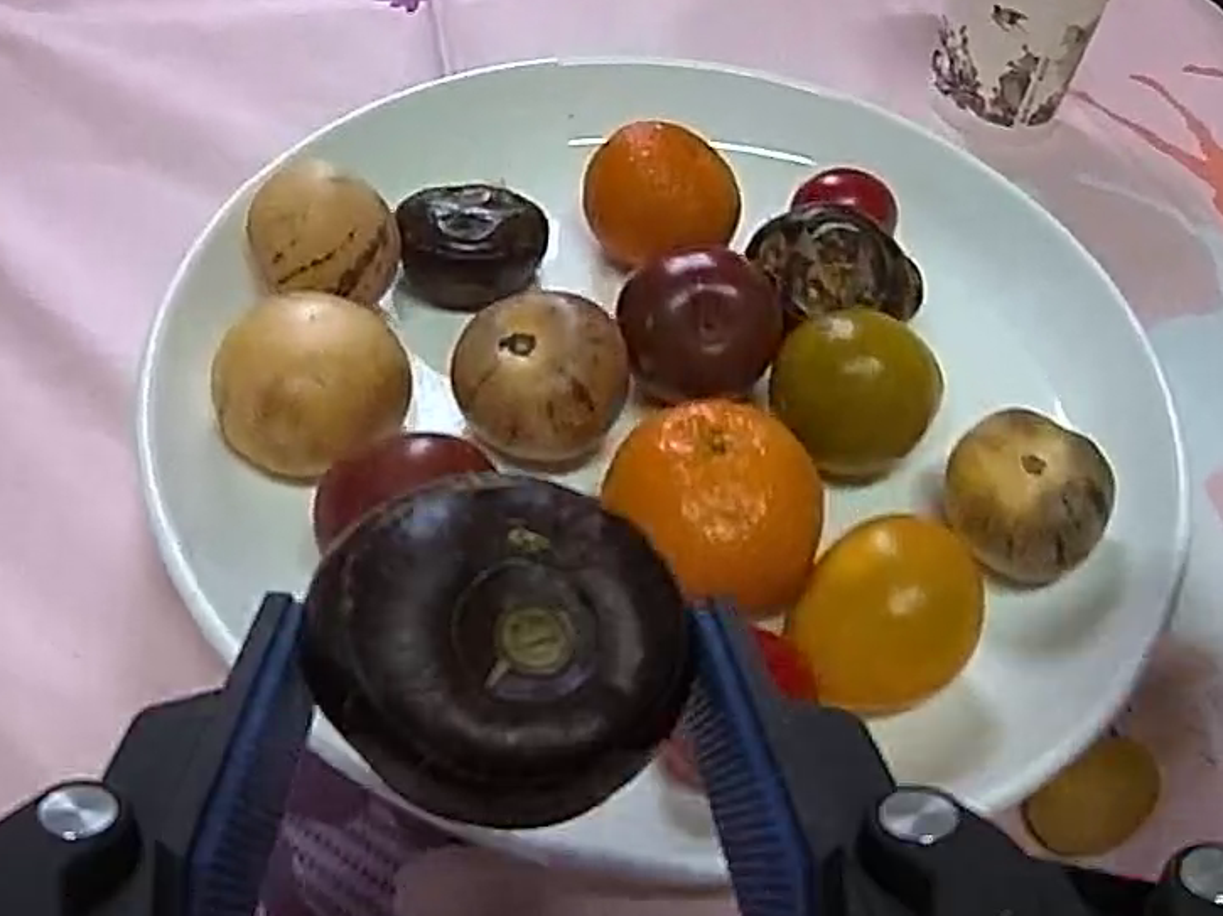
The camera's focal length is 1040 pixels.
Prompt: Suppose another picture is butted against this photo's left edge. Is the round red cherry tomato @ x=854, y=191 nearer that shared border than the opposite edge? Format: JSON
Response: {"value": "no"}

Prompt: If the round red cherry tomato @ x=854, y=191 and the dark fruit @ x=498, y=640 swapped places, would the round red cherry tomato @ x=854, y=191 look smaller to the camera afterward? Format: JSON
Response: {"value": "no"}

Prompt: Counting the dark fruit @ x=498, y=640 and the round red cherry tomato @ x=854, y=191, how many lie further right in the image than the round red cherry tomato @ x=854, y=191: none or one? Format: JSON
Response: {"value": "none"}

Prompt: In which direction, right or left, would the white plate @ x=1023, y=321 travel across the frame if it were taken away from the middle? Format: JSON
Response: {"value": "right"}

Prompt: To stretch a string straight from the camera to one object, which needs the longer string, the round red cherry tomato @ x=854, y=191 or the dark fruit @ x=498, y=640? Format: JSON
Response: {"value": "the round red cherry tomato"}

